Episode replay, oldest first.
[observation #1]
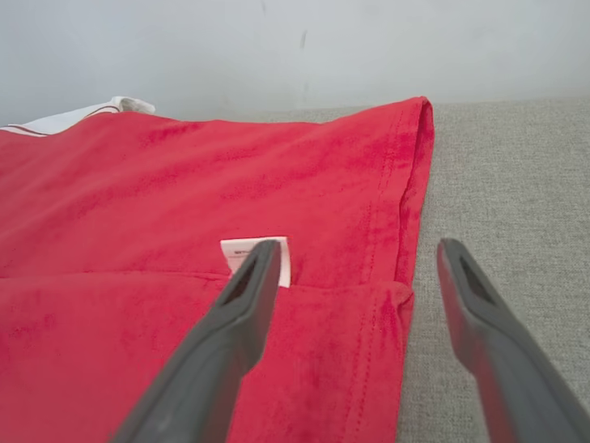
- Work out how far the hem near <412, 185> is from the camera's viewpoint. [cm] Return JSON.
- {"result_cm": 21.5}
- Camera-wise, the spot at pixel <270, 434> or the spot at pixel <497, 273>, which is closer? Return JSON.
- {"result": "spot at pixel <270, 434>"}
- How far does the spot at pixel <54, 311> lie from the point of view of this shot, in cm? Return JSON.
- {"result_cm": 19.9}
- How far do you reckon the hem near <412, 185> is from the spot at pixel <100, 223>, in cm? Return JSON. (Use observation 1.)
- {"result_cm": 18.1}
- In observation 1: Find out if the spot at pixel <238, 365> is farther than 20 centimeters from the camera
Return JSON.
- {"result": false}
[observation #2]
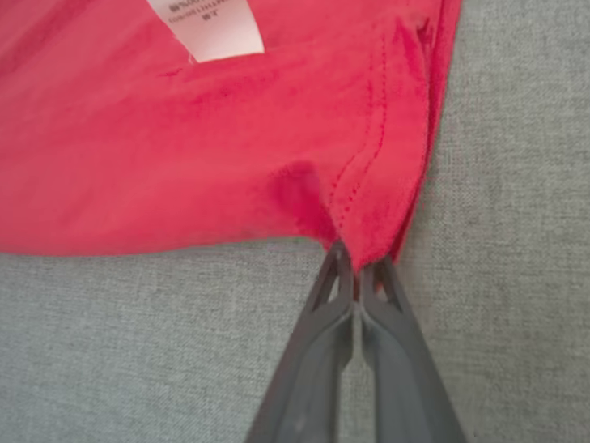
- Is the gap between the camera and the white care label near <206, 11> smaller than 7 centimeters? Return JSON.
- {"result": false}
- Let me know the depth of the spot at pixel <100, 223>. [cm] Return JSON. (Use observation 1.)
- {"result_cm": 25.2}
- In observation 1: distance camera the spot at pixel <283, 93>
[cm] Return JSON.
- {"result_cm": 46.8}
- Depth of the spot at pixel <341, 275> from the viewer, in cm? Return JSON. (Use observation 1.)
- {"result_cm": 18.3}
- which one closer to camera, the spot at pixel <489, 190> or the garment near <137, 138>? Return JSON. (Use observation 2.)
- {"result": "spot at pixel <489, 190>"}
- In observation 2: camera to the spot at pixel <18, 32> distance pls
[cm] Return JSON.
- {"result_cm": 22.7}
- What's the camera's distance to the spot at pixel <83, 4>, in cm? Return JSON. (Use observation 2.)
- {"result_cm": 21.8}
